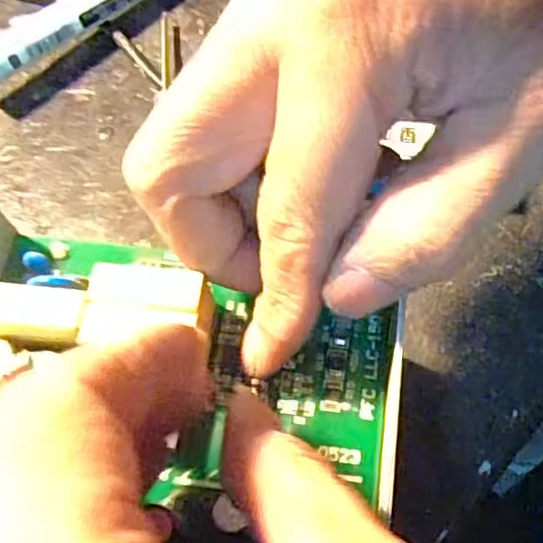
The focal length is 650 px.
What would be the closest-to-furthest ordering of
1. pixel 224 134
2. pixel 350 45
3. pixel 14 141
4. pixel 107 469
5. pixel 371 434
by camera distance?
1. pixel 107 469
2. pixel 350 45
3. pixel 224 134
4. pixel 371 434
5. pixel 14 141

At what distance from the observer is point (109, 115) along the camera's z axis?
0.28m

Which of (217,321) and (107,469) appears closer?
(107,469)

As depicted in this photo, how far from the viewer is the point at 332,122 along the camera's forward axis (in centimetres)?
11.8

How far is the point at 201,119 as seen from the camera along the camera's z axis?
13.4 cm

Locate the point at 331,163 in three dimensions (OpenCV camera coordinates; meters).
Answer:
(0.011, -0.020, 0.122)

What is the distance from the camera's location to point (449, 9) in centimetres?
10.9

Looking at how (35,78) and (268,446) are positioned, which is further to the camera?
(35,78)

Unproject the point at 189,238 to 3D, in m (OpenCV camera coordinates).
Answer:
(-0.018, -0.007, 0.149)

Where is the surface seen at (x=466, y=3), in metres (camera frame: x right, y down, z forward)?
(0.033, -0.045, 0.109)

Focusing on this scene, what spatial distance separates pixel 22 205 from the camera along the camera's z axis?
0.26 meters

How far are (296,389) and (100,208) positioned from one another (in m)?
0.13

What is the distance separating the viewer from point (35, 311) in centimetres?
15.6

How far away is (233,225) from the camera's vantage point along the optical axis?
15.2 centimetres

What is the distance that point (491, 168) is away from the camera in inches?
4.72

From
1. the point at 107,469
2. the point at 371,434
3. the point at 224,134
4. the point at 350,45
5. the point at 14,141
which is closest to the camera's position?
the point at 107,469

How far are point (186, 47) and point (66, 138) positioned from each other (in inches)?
2.60

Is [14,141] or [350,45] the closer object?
[350,45]

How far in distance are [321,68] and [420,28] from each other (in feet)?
0.06

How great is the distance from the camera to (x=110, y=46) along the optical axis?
0.29m

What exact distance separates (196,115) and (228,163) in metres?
0.01

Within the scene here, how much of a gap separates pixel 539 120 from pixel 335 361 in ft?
0.25

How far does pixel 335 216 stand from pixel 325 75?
28 millimetres
